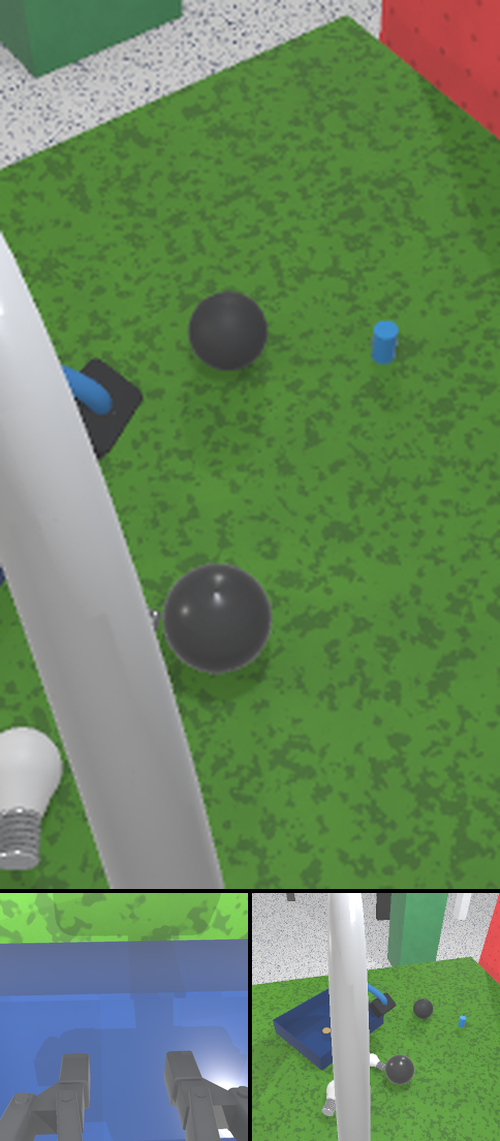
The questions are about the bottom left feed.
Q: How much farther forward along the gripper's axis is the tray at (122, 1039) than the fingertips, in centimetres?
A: 3.0cm
